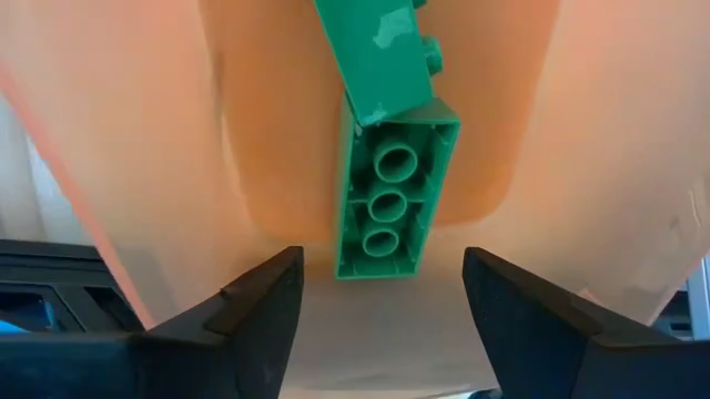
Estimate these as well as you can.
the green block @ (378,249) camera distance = 11 cm
